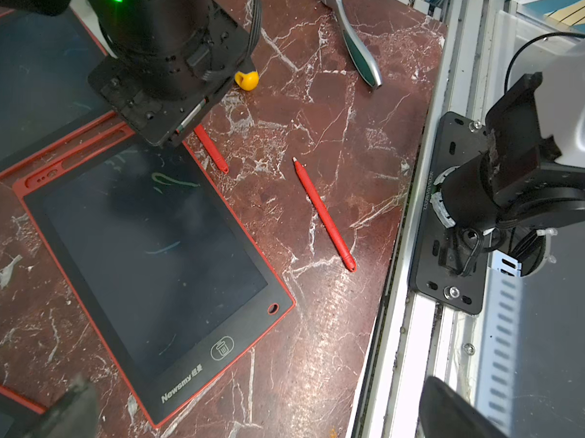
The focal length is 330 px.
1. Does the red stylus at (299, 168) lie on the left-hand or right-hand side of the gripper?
Right
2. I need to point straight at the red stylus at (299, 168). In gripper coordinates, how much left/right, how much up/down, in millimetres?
Right: 42 mm, then down: 28 mm
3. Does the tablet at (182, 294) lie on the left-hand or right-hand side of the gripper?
Left
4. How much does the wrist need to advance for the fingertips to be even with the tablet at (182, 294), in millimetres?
~154 mm
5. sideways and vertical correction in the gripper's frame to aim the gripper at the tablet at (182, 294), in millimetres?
Left: 64 mm, then down: 100 mm
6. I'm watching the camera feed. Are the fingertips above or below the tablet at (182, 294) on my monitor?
Below
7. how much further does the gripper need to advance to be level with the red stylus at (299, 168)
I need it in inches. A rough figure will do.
~10 in
